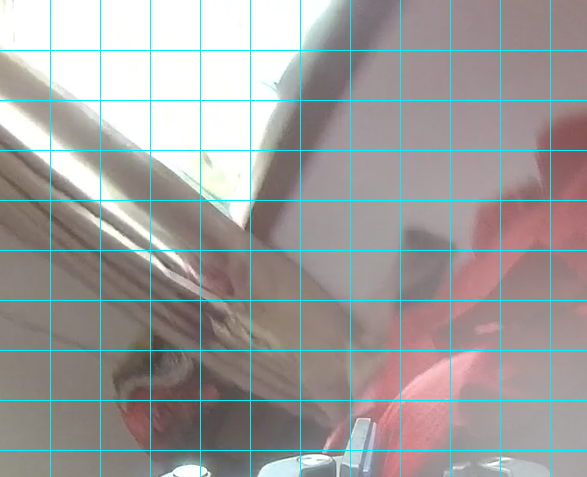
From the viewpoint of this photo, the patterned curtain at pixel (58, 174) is 1.21 m away.
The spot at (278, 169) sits 1.08 m from the camera.
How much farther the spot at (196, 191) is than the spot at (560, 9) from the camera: 0.64 m.
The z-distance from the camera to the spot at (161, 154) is 1.33 m.
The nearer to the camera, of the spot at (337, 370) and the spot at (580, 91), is the spot at (580, 91).
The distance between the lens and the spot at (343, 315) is 1.26 m.
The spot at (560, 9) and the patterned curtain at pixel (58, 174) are 1.05 m apart.
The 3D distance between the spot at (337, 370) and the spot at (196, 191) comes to 0.50 m.
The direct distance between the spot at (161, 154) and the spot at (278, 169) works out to 0.38 m.
